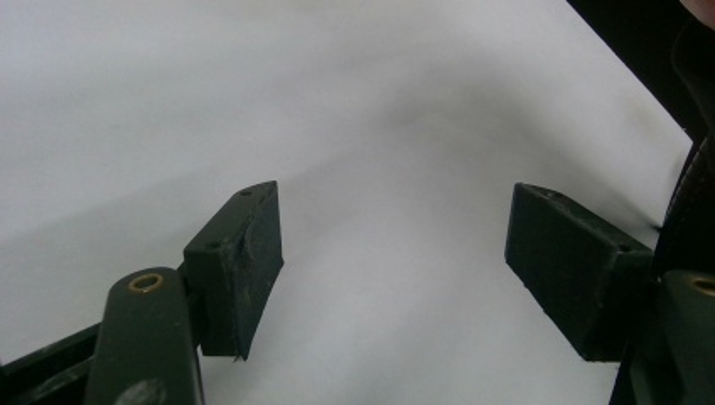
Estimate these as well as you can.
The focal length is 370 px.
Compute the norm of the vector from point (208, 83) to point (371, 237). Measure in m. approximately 0.106 m
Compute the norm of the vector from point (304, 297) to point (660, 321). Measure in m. approximately 0.113 m
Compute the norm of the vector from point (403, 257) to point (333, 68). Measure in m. approximately 0.118 m
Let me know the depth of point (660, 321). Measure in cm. approximately 6.6 cm
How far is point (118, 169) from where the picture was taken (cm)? approximately 13.7 cm
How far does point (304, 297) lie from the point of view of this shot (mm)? approximately 148 mm
